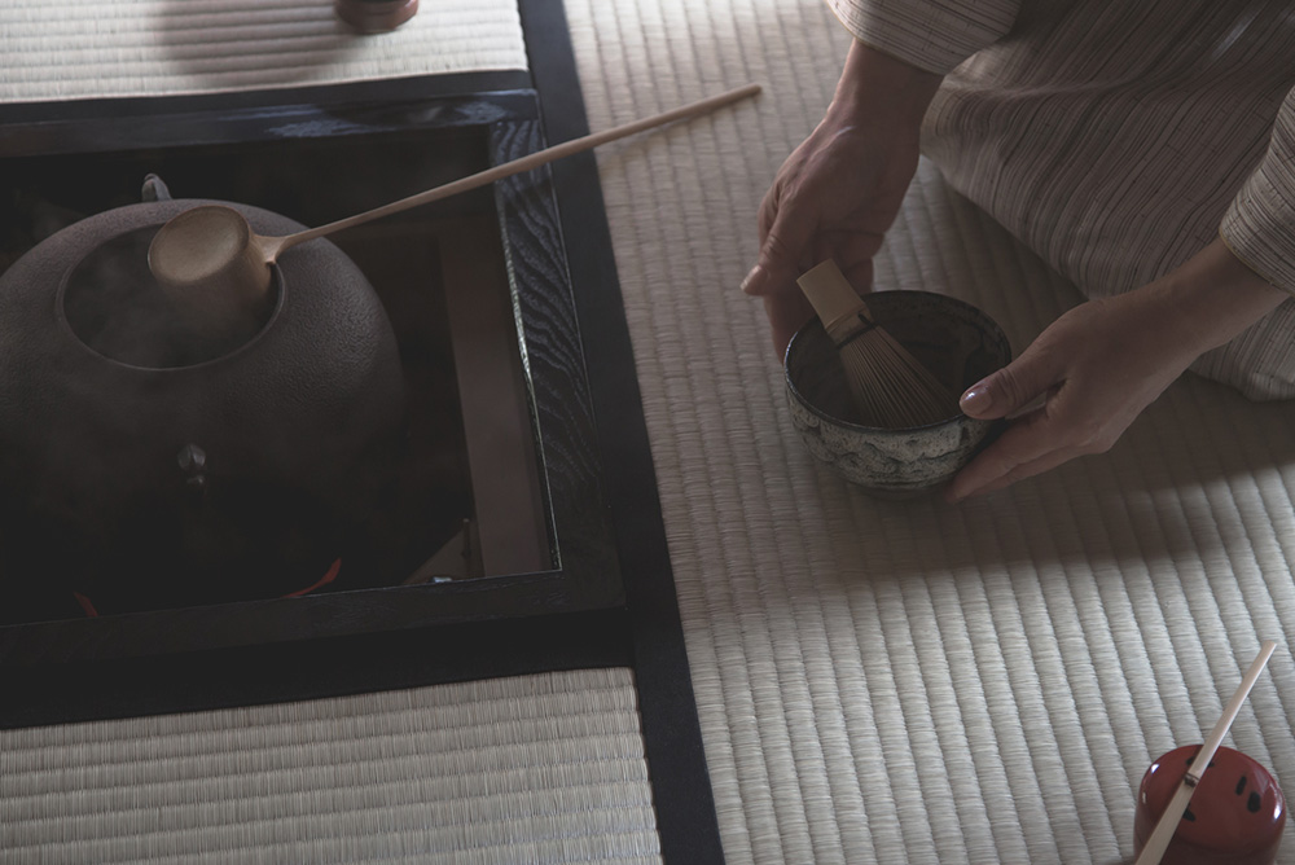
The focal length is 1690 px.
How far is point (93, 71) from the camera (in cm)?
105.1
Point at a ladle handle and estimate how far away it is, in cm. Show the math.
Position in the image: (523, 166)
Endpoints: (275, 251), (756, 88)
Apparent size = √((756 - 275)² + (251 - 88)²) = 508 px
Real size ≈ 30.3 cm
Distance = focal length · real size / apparent size = 1690 · 30.3 / 508 = 100.8 cm
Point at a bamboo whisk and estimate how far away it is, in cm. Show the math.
Position in the image: (874, 358)
Endpoints: (808, 271), (926, 424)
Apparent size = √((926 - 808)² + (424 - 271)²) = 193 px
Real size ≈ 9.8 cm
Distance = focal length · real size / apparent size = 1690 · 9.8 / 193 = 85.8 cm
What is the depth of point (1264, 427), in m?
0.94
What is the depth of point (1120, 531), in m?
0.91
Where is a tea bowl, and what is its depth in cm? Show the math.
Position in the image: (911, 447)
Endpoints: (812, 455), (996, 323)
Apparent size = √((996 - 812)² + (455 - 323)²) = 226 px
Real size ≈ 11.7 cm
Distance = focal length · real size / apparent size = 1690 · 11.7 / 226 = 87.5 cm
